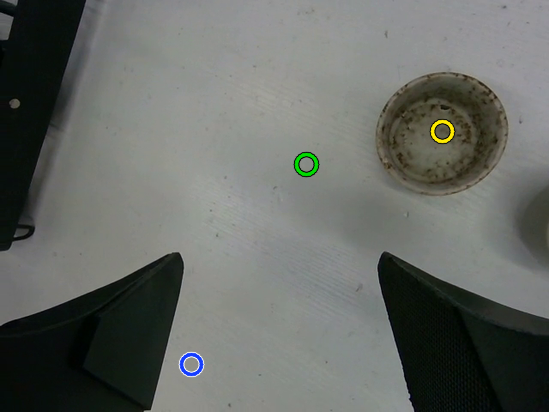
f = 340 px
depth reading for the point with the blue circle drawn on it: 307 millimetres.
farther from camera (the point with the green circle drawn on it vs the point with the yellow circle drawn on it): The point with the green circle drawn on it.
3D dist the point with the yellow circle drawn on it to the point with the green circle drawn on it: 97 millimetres.
